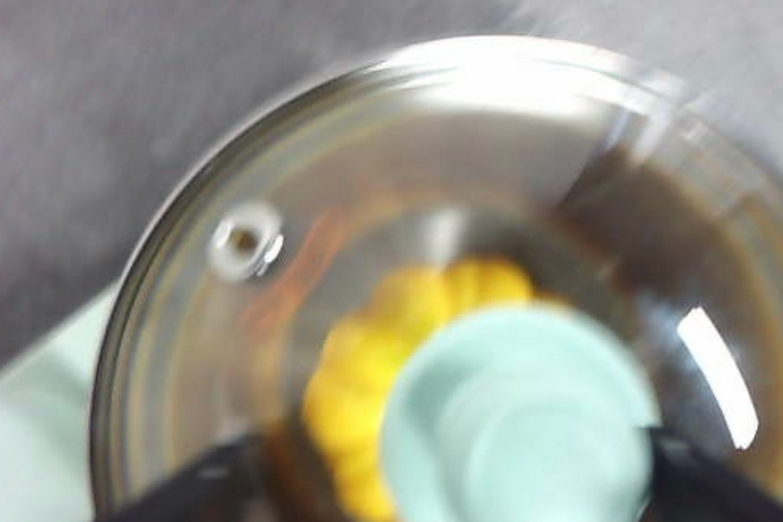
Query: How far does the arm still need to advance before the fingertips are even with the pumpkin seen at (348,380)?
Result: 4.7 cm forward.
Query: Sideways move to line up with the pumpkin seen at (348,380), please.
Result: I'd say 2.6 cm left.
